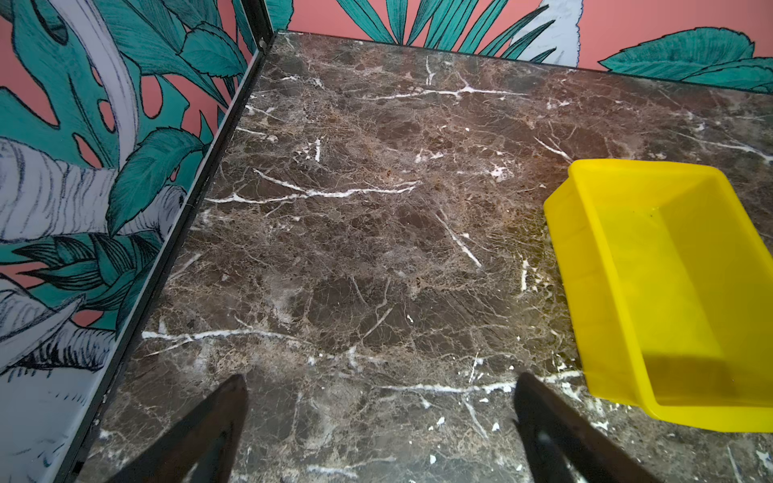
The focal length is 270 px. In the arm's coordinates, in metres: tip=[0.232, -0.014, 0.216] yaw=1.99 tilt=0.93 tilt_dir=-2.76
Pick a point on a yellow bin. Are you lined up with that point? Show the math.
Yellow bin: at (664, 255)
Spot straight below the gripper: (371, 382)
Error right in the image: about 0.369 m
Error up in the image: about 0.133 m
Image right, in the arm's axes = (cos(yaw), sin(yaw)) = (cos(1.99), sin(1.99)) = (-0.407, 0.913)
Image up, in the arm's axes = (-sin(yaw), cos(yaw)) = (-0.913, -0.407)
Move = error right * image right + error up * image up = 0.369 * (-0.407, 0.913) + 0.133 * (-0.913, -0.407) = (-0.272, 0.283) m
Target = tip + move = (0.232, -0.014) + (-0.272, 0.283) = (-0.040, 0.269) m
Distance to move = sqrt((-0.272)^2 + 0.283^2) = 0.393 m
Lined up (within 0.02 m)? 0.393 >= 0.02, so no
